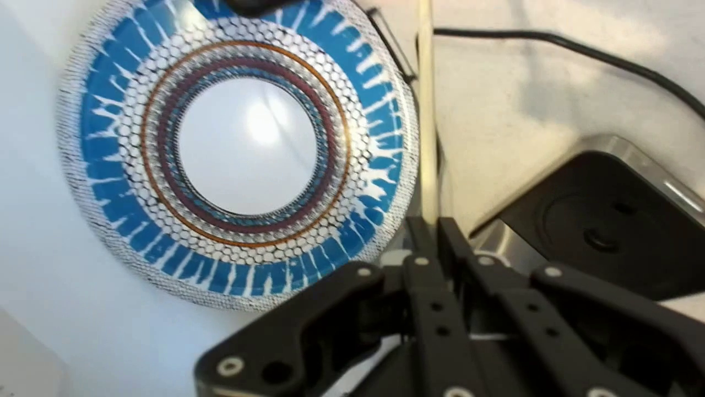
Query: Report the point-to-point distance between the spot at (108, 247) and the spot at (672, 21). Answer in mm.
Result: 613 mm
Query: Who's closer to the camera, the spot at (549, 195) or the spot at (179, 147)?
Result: The spot at (549, 195)
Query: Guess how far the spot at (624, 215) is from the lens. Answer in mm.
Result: 382 mm
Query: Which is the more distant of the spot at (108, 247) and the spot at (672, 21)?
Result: The spot at (108, 247)
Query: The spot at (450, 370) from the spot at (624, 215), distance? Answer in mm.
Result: 389 mm
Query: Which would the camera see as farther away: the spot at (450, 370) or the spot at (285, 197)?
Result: The spot at (285, 197)
